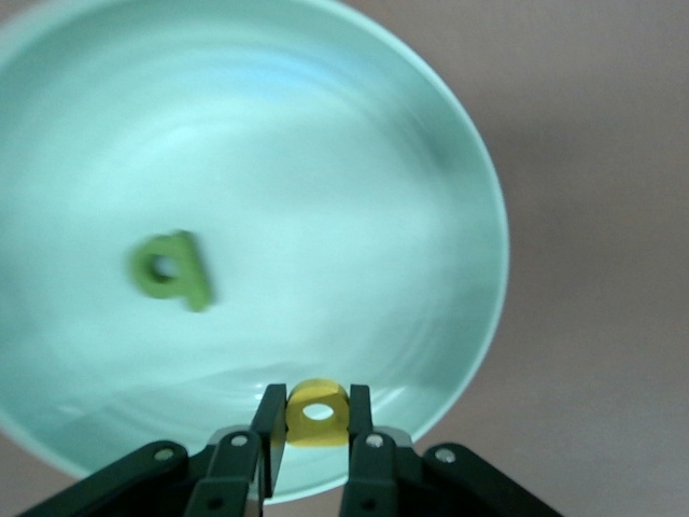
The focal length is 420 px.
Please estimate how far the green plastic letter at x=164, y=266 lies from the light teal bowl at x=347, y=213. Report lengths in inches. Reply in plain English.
Between the green plastic letter at x=164, y=266 and the light teal bowl at x=347, y=213, the distance is 2.9 inches.

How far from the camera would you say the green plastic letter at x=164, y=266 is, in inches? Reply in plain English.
In this image, the depth of the green plastic letter at x=164, y=266 is roughly 6.3 inches.

